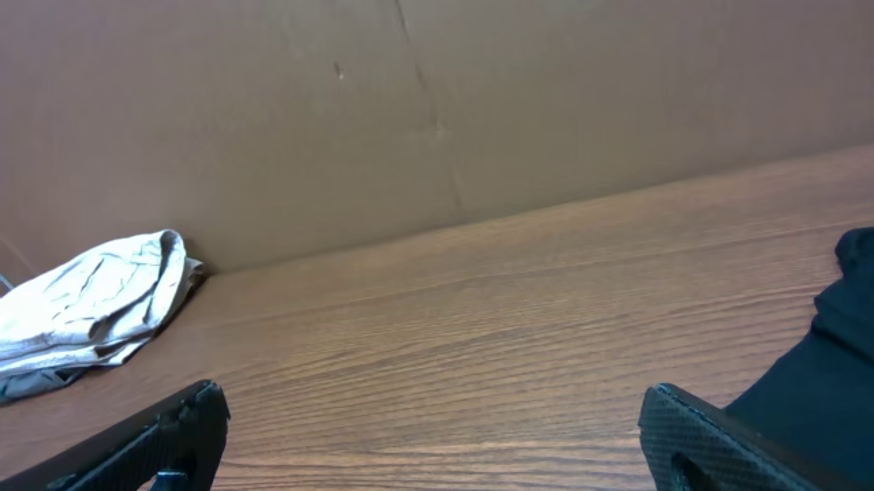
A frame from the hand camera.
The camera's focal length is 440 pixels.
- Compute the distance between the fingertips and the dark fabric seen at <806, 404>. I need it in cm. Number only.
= 28.4
